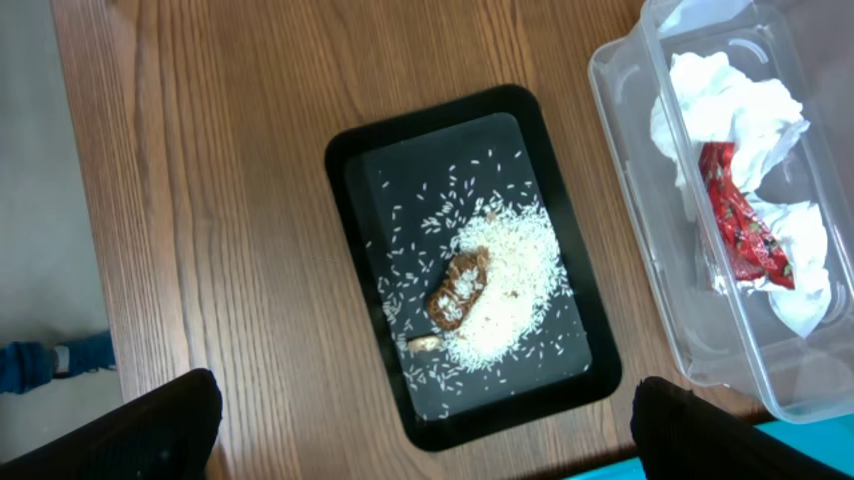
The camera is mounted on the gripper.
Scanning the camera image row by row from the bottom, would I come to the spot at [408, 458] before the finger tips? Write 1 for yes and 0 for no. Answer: 1.
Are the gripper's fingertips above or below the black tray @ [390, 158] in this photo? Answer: In the photo, the gripper's fingertips are below the black tray @ [390, 158].
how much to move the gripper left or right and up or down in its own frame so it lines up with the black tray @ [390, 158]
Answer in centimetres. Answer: The gripper should go 3.5 centimeters left and 3.3 centimeters down.
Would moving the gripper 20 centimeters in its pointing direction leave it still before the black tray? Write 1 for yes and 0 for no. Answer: 1
